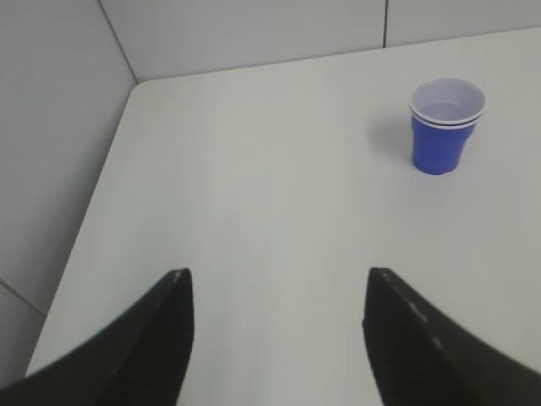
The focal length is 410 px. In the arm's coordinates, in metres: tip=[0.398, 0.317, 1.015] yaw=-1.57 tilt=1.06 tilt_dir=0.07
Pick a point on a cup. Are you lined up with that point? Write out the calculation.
Cup: pixel (441, 144)
Going straight down, the gripper lands: below the image
Offset right in the image ≈ 0.148 m
Offset up in the image ≈ 0.260 m
Image right, in the arm's axes = (cos(yaw), sin(yaw)) = (cos(-1.57), sin(-1.57)) = (0.001, -1.000)
Image up, in the arm's axes = (-sin(yaw), cos(yaw)) = (1.000, 0.001)
Move = offset right × image right + offset up × image up = 0.148 × (0.001, -1.000) + 0.260 × (1.000, 0.001) = (0.260, -0.148) m
New position = tip + move = (0.398, 0.317) + (0.260, -0.148) = (0.658, 0.169) m
Distance to move = √(0.260² + (-0.148)²) = 0.299 m
Lined up (within 0.02 m)? 0.299 ≥ 0.02, so no
